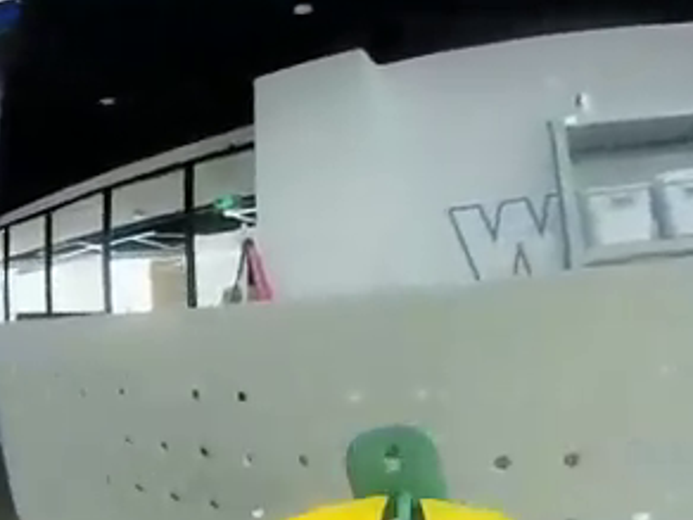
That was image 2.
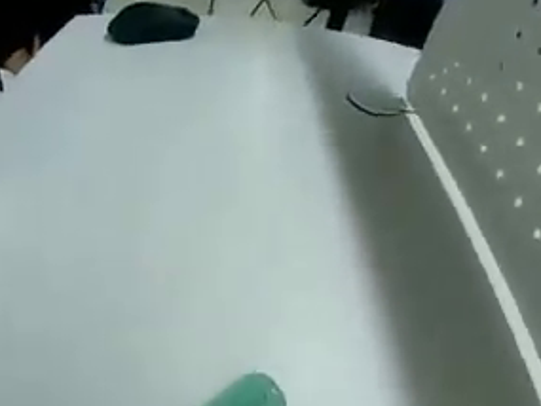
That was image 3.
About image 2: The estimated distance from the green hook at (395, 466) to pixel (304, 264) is 9 feet.
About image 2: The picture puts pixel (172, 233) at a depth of 14 feet.
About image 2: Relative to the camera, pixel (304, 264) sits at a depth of 9 feet.
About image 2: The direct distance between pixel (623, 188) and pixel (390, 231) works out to 4 feet.
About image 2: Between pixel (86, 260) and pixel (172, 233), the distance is 4 feet.
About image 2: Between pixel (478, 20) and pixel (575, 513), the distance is 9 feet.
